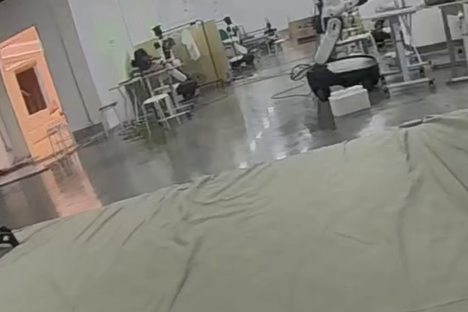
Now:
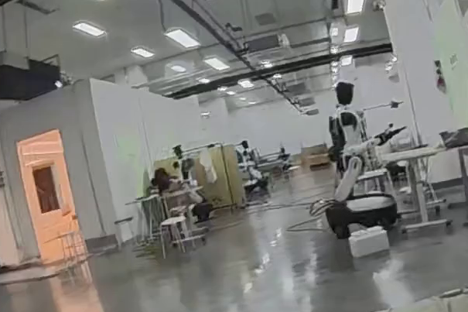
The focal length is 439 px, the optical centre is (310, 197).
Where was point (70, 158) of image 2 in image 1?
[50, 54]
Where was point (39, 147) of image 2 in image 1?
[17, 48]
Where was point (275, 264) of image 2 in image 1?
[265, 135]
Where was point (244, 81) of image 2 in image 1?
out of view
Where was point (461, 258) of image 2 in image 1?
[442, 114]
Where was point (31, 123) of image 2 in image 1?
[6, 25]
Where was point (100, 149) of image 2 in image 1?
[78, 39]
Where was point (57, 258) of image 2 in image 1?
[47, 154]
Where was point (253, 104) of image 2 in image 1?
out of view
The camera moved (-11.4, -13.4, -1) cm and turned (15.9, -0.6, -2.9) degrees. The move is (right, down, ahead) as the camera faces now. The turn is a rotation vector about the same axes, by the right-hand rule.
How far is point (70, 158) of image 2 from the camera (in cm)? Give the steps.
Match in image 1: (50, 54)
Lens distortion: too large to triangulate
Depth ≈ 674.7 cm
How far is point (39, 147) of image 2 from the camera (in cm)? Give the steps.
Match in image 1: (17, 48)
Lens distortion: too large to triangulate
Depth ≈ 680.3 cm
